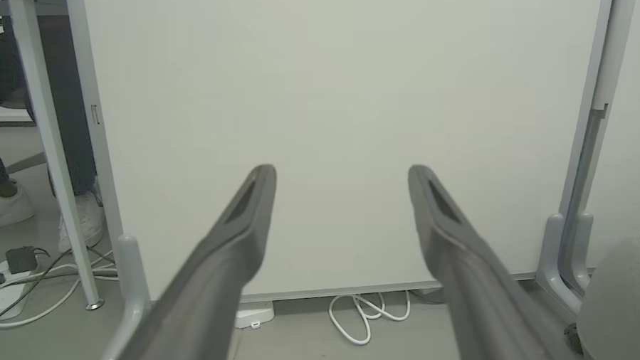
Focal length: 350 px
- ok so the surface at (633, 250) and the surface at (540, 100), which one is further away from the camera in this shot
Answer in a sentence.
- The surface at (540, 100) is more distant.
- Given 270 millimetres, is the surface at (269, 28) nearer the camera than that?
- no
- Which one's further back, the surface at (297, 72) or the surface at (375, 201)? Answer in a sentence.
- I'd go with the surface at (375, 201).
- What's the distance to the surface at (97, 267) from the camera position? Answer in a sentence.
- The surface at (97, 267) sits about 1073 millimetres away.
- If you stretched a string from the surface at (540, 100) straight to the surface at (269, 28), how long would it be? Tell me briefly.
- Straight line: 564 millimetres.
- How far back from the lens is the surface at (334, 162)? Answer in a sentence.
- It's roughly 709 millimetres from the lens.
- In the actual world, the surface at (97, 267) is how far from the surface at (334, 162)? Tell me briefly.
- Close to 814 millimetres.
